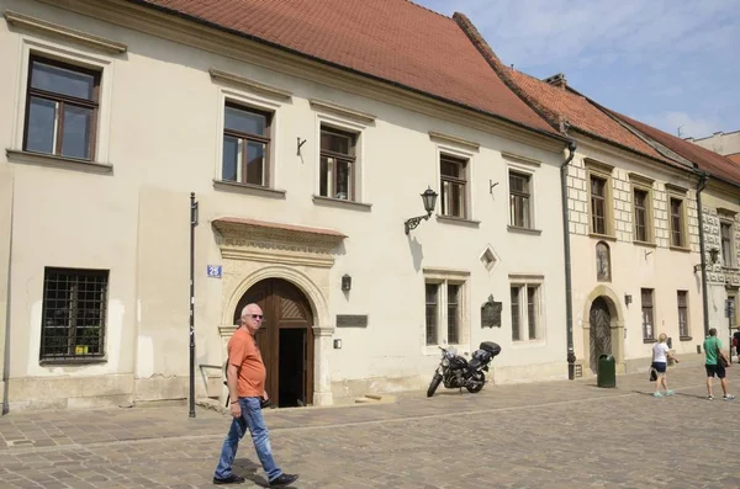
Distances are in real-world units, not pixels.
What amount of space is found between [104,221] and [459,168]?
9407mm

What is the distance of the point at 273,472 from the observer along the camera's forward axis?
20.7 feet

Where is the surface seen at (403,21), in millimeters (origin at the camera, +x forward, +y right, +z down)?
(20797, 1078, -7092)

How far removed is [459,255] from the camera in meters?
16.4

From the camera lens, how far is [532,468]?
7461 mm

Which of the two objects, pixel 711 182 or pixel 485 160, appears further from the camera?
pixel 711 182

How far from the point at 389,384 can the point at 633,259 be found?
1152 cm

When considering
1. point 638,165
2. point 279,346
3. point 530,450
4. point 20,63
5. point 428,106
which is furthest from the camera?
point 638,165

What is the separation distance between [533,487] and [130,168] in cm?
826

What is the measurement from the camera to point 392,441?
9.03m

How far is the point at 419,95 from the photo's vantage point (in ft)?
51.4

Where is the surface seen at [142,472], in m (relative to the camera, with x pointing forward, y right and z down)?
(6.80, -2.37, 2.37)

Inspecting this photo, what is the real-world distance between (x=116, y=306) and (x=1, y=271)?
1791mm

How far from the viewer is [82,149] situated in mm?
10922

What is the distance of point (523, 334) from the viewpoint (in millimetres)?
18062

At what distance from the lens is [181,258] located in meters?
11.6

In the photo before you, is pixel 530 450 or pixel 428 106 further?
pixel 428 106

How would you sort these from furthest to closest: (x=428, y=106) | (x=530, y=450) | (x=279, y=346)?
(x=428, y=106), (x=279, y=346), (x=530, y=450)

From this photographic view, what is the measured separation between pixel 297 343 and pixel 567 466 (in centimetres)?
729

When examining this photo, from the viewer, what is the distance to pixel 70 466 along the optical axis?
6949 millimetres

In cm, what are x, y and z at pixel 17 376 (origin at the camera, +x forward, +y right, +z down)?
(983, -529, 198)

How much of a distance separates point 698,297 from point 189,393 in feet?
68.2

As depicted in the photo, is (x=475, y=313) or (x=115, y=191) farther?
(x=475, y=313)
